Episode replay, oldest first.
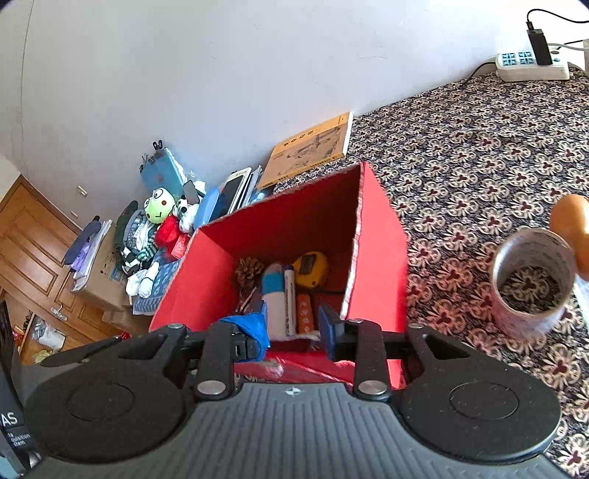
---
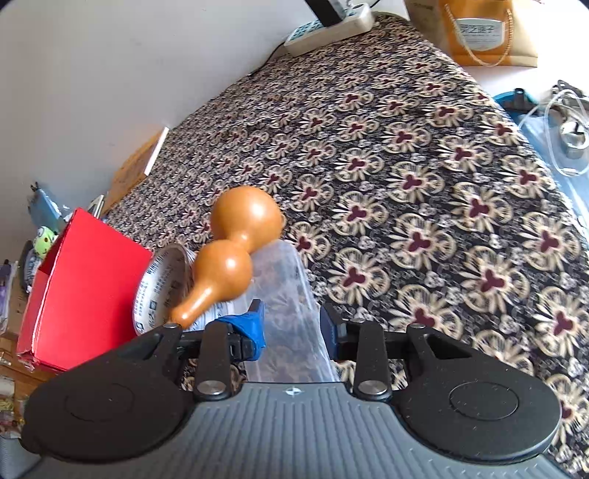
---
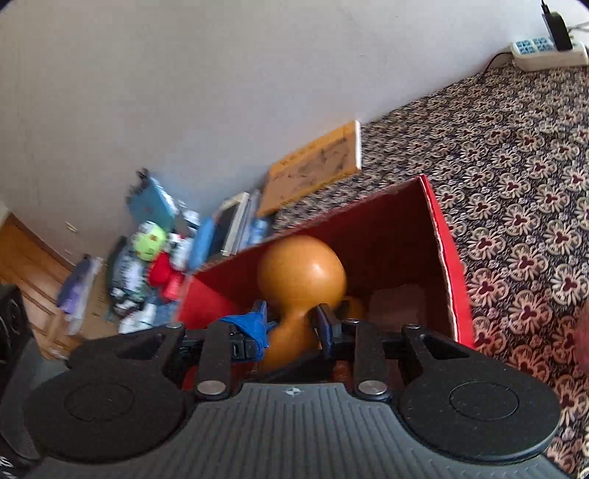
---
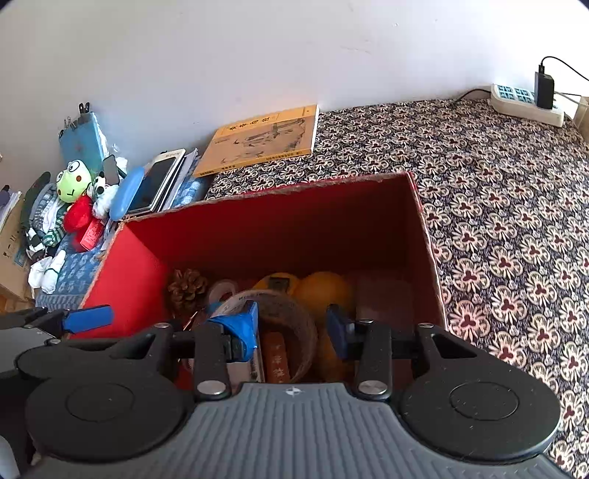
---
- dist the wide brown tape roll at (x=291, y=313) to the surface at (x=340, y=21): 20.2 inches
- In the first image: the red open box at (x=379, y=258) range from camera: 9.0 inches
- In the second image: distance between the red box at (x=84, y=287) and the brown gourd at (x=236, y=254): 8.5 inches
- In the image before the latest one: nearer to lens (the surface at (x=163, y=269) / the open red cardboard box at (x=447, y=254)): the open red cardboard box at (x=447, y=254)
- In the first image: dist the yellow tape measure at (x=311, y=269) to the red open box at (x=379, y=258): 5.9 inches
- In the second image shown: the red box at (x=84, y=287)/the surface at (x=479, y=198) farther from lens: the red box at (x=84, y=287)
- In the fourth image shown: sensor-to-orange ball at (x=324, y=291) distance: 8.8 inches
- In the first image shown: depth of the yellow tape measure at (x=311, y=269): 14.5 inches
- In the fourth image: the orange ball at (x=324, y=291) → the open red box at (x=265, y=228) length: 3.0 inches
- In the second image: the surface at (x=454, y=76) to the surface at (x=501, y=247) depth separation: 3.1 inches
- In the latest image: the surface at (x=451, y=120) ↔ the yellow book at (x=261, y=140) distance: 14.4 inches
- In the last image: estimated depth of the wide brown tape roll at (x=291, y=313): 8.7 inches
